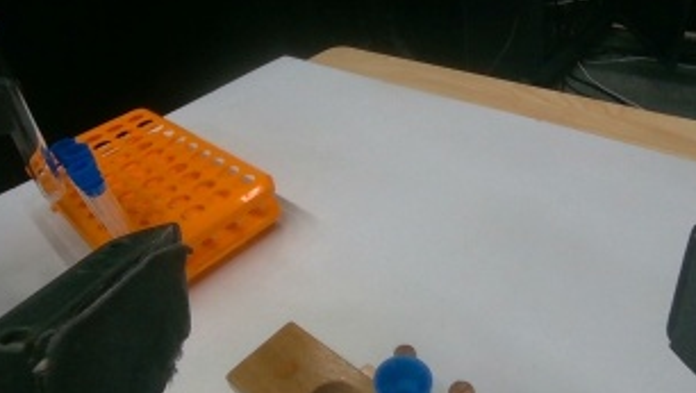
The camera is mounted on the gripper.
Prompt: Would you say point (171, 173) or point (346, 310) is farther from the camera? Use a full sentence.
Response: Of the pair point (171, 173) and point (346, 310), the one farther out is point (171, 173).

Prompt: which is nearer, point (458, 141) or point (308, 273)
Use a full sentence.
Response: Of point (308, 273) and point (458, 141), the one nearer the lens is point (308, 273).

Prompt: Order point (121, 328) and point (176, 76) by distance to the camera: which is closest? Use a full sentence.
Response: Between point (121, 328) and point (176, 76), the one closer to the camera is point (121, 328).

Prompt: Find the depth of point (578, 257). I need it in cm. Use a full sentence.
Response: The camera sees point (578, 257) at a depth of 31.8 centimetres.

